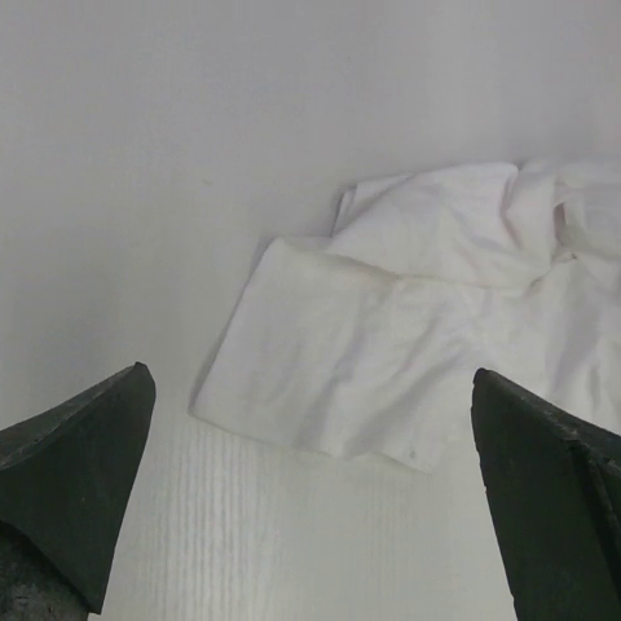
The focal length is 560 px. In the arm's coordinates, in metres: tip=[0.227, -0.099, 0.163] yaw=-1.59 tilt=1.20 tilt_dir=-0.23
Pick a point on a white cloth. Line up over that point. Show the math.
White cloth: at (545, 272)
Where the gripper would land: (165, 417)
Error right in the image ≈ 0.267 m
Error up in the image ≈ 0.116 m
Image right, in the arm's axes = (cos(yaw), sin(yaw)) = (cos(-1.59), sin(-1.59)) = (-0.019, -1.000)
Image up, in the arm's axes = (-sin(yaw), cos(yaw)) = (1.000, -0.019)
Move = error right × image right + error up × image up = 0.267 × (-0.019, -1.000) + 0.116 × (1.000, -0.019) = (0.111, -0.269) m
Target = tip + move = (0.227, -0.099) + (0.111, -0.269) = (0.338, -0.368) m
Length of the move = √(0.111² + (-0.269)²) = 0.291 m
Lined up already (within 0.02 m)? 0.291 ≥ 0.02, so no
